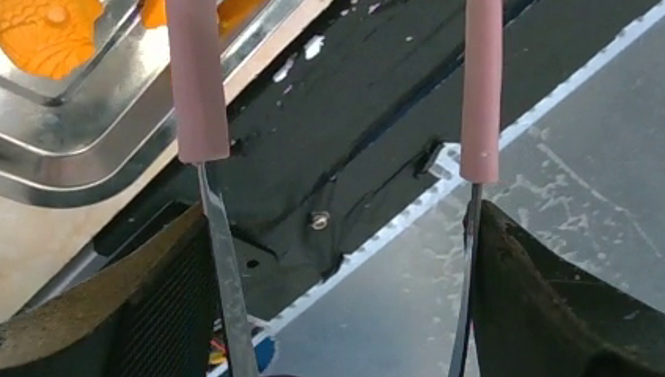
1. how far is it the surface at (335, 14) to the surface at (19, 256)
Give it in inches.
approximately 7.3 inches
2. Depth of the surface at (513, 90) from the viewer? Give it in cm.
approximately 32.3 centimetres
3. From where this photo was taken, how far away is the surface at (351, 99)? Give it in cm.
approximately 30.6 centimetres
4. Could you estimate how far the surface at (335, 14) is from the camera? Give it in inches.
approximately 10.8 inches
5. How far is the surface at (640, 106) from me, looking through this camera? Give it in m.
approximately 0.356 metres
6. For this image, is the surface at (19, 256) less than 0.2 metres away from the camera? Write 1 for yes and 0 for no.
0
